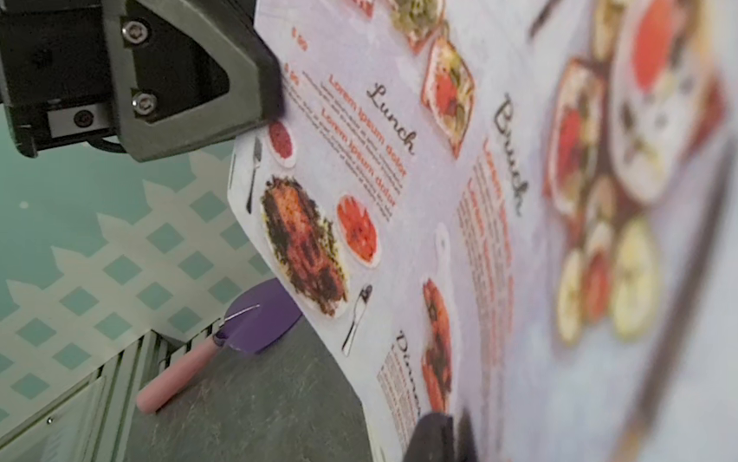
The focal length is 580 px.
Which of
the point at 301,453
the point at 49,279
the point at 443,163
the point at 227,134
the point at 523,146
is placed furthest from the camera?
the point at 49,279

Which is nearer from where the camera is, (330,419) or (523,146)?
(523,146)

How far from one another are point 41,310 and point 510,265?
2.587ft

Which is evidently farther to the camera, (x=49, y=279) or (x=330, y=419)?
(x=49, y=279)

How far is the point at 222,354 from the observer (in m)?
0.689

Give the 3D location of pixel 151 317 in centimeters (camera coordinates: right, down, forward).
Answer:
(-25.7, 9.0, 79.6)

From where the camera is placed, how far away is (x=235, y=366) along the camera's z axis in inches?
26.00

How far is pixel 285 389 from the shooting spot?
588mm

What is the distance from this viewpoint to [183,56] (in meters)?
0.202

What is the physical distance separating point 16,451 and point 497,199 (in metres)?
0.873

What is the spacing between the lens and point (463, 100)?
10.2 cm

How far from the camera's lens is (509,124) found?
87mm

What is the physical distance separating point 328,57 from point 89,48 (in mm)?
106

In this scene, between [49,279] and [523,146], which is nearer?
[523,146]

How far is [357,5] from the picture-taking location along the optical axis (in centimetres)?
13.0

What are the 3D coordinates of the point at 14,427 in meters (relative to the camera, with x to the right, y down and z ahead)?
(-0.424, 0.213, 0.849)

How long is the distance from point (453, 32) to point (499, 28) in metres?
0.016

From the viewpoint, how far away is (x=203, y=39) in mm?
171

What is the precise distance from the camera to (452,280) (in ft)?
0.365

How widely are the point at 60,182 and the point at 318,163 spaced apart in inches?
24.13

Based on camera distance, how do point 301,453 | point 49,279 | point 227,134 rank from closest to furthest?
1. point 227,134
2. point 301,453
3. point 49,279

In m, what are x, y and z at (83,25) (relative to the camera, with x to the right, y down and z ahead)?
(-0.093, -0.065, 0.204)

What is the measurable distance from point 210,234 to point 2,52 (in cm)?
55.6
